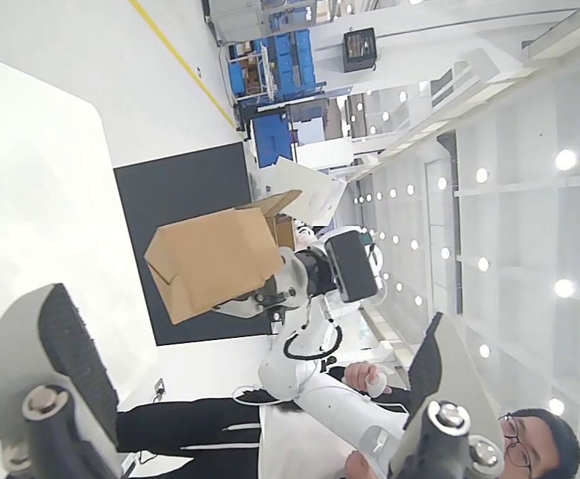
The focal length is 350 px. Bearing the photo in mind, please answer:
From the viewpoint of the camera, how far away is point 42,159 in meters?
0.545

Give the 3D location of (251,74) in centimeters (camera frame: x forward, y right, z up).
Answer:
(657.2, -68.9, 286.7)

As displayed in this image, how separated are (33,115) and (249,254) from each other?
18.65 inches

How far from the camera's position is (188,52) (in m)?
4.090

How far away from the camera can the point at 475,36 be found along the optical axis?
213.88 inches

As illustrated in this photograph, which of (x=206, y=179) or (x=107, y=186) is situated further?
(x=206, y=179)

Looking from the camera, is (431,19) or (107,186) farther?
(431,19)

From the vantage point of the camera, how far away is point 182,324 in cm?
138.6

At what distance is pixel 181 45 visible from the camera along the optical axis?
385.2 cm

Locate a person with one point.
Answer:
(249,443)

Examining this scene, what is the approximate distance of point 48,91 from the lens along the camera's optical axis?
23.42 inches

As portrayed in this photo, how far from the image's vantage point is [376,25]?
18.383 ft

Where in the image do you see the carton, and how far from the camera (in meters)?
[215, 264], 0.325 meters

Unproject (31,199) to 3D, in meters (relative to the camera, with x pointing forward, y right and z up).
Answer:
(0.503, -0.393, 0.066)

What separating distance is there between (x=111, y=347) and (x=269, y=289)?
429mm

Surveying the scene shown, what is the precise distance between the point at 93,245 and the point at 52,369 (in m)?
0.650

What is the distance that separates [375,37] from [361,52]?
0.255m

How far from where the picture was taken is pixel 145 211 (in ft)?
4.342
